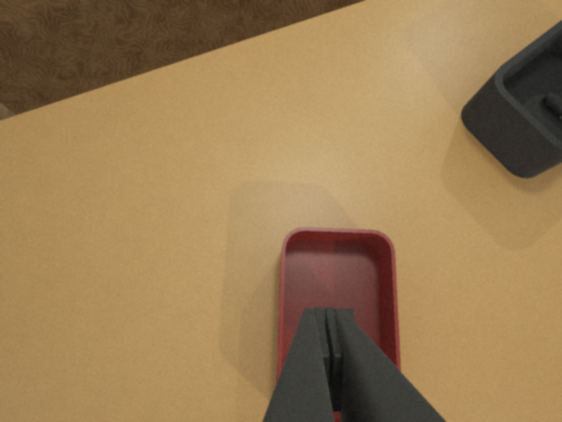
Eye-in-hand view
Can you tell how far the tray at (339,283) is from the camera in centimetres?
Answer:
33.7
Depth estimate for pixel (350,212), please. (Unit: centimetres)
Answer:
35.9
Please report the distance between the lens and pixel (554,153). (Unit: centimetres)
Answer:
32.1
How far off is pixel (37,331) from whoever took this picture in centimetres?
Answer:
32.4
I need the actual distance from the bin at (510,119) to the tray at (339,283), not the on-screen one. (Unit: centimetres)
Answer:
21.6
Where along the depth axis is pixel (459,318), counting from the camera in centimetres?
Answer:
33.4
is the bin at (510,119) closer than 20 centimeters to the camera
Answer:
No.
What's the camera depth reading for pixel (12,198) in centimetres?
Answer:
35.6
